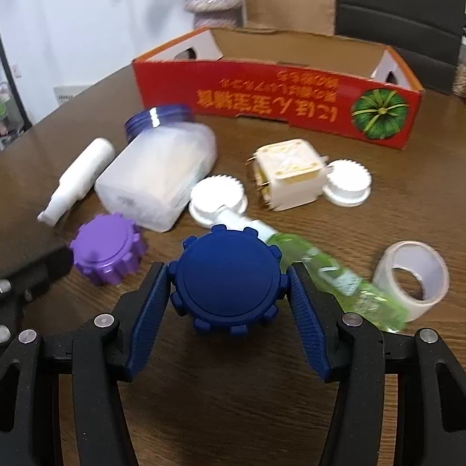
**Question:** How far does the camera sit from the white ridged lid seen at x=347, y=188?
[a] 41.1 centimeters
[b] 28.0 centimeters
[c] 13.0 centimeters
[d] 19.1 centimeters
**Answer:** [d] 19.1 centimeters

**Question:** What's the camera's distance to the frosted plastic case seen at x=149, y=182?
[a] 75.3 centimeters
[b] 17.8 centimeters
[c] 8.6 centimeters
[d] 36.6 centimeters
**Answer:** [b] 17.8 centimeters

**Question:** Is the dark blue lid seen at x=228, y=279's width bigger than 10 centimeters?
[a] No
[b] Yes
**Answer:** [a] No

